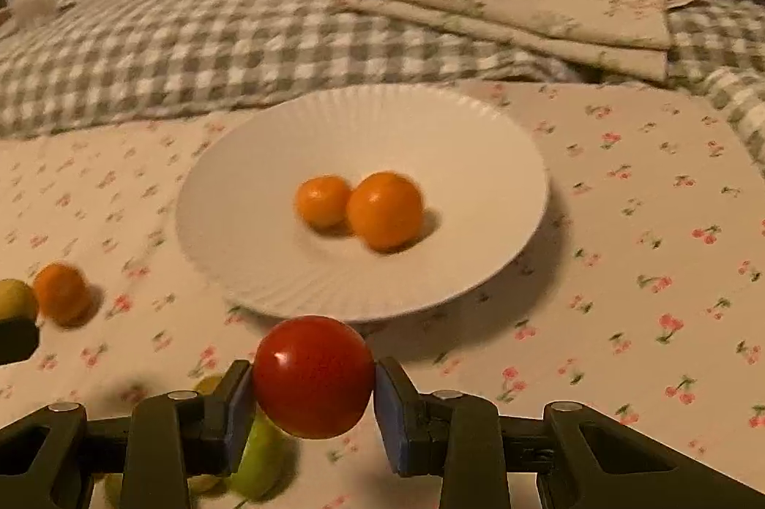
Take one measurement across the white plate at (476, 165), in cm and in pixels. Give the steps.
True span ≈ 20.7 cm
Edge pixels: (176, 230), (546, 176)
Apparent span = √((546 − 176)² + (230 − 176)²) = 374 px
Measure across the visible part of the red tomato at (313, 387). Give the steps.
True span ≈ 3.1 cm
Edge pixels: (313, 316), (313, 439)
Apparent span = 439 − 316 = 123 px
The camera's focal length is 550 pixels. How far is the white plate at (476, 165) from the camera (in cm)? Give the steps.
Distance from the camera = focal length × true span ÷ apparent span = 550 × 20.7 ÷ 374 = 30.4 cm
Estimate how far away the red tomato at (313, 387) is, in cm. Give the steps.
Distance from the camera = focal length × true span ÷ apparent span = 550 × 3.1 ÷ 123 = 13.9 cm
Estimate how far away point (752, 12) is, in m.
0.38
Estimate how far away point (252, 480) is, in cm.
20.6
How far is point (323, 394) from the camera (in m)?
0.13
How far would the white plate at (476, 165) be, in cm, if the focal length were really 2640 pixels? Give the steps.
Distance from the camera = focal length × true span ÷ apparent span = 2640 × 20.7 ÷ 374 = 146.1 cm
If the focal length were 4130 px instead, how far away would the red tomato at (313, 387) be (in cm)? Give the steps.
Distance from the camera = focal length × true span ÷ apparent span = 4130 × 3.1 ÷ 123 = 104.1 cm
